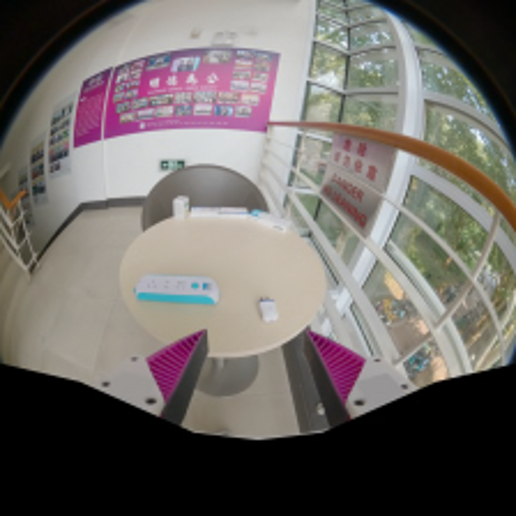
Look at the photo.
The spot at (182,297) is 2.2 centimetres above the table.
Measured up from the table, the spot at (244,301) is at 0.0 centimetres.
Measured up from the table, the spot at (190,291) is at 2.9 centimetres.
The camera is 34.1 centimetres above the table.
